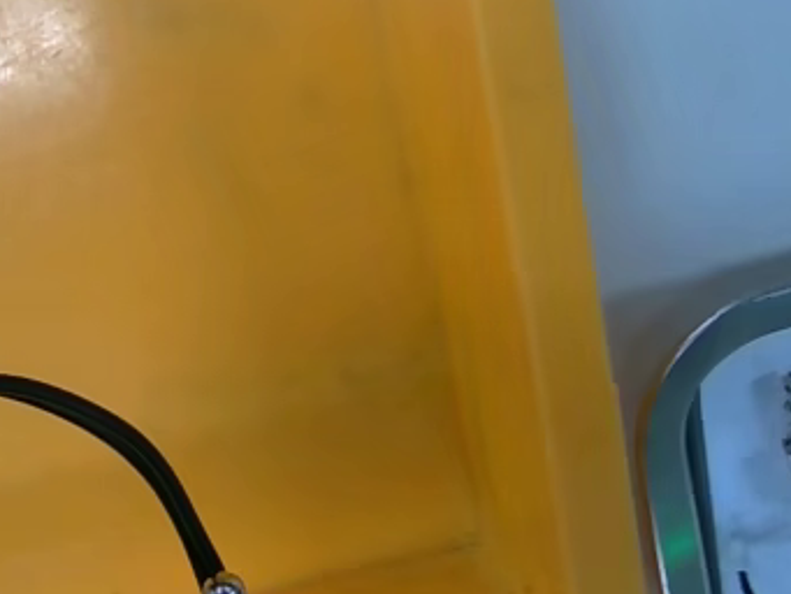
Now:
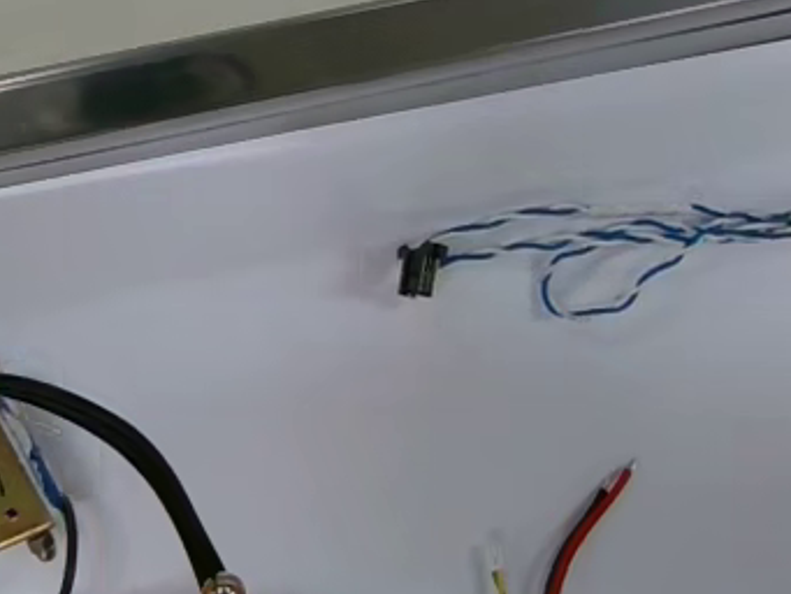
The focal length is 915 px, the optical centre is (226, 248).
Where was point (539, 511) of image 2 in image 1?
out of view
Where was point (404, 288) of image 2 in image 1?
out of view
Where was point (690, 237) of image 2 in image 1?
out of view
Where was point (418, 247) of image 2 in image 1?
out of view
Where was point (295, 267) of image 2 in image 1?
out of view
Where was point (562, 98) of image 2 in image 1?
out of view
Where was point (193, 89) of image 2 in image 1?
out of view
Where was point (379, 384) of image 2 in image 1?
out of view
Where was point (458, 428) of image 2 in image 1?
out of view
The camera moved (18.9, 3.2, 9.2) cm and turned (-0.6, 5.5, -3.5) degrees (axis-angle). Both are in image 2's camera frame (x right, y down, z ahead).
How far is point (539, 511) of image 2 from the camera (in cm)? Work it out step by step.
Same point in image 1: out of view, so can't triangulate
Depth by eye ≈ 20.7 cm
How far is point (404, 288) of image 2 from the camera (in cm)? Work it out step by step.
Same point in image 1: out of view, so can't triangulate
Depth by eye ≈ 18.4 cm
